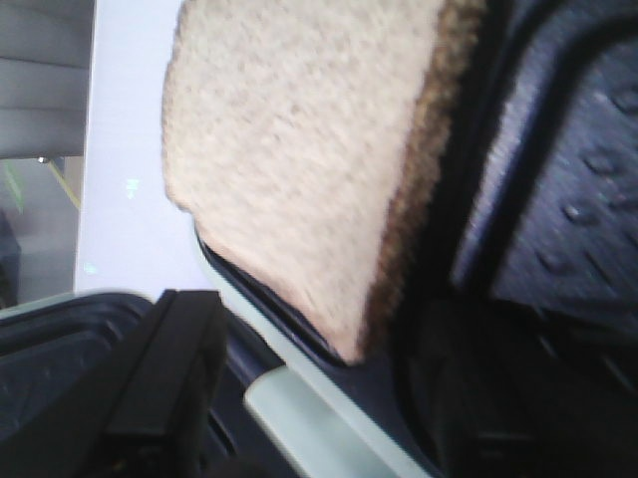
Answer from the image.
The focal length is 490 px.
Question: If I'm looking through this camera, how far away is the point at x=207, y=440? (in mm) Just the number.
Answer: 155

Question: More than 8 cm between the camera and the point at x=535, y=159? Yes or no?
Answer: yes

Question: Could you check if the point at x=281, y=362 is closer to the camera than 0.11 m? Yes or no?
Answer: no

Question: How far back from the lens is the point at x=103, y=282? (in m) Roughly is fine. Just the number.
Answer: 0.49

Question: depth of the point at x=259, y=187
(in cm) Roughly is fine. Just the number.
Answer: 16

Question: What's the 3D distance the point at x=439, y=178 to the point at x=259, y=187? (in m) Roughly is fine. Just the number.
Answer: 0.06

